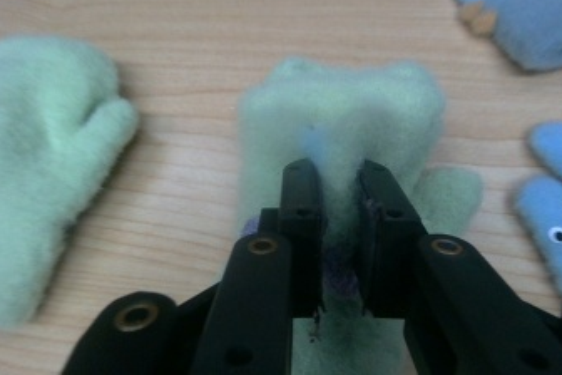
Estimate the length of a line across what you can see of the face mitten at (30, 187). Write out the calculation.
True span ≈ 10.8 cm
Edges: (2, 326), (61, 39)
Apparent span = √((61 − 2)² + (326 − 39)²) = 293 px
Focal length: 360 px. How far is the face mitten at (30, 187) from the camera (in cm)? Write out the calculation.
Depth = focal length × true span ÷ apparent span = 360 × 10.8 ÷ 293 = 13.3 cm
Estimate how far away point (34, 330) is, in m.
0.125
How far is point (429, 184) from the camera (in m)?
0.104
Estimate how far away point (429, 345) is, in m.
0.059
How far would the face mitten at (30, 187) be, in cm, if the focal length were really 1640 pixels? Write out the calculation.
Depth = focal length × true span ÷ apparent span = 1640 × 10.8 ÷ 293 = 60.5 cm
